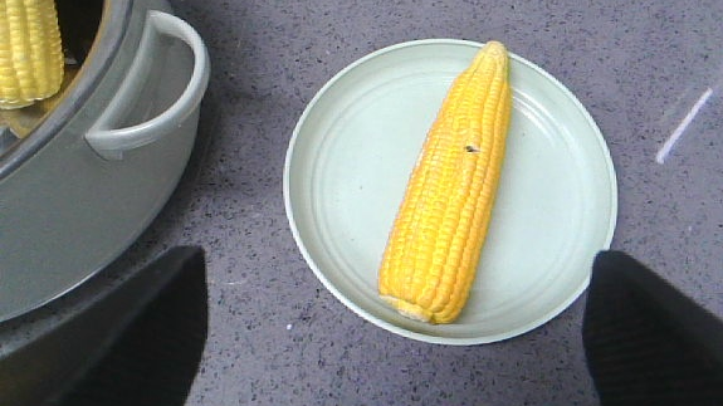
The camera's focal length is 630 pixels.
Which is nearer to the camera, would you say: the corn @ <431, 255> or the light green plate?
Answer:
The corn is the nearer one.
width of the corn @ <431, 255> in cm?
Answer:
Something like 4.6 cm.
what is distance between the light green plate @ <358, 133> and the corn @ <431, 255>
I need it in cm.
Answer:
Looks like 10.7 cm.
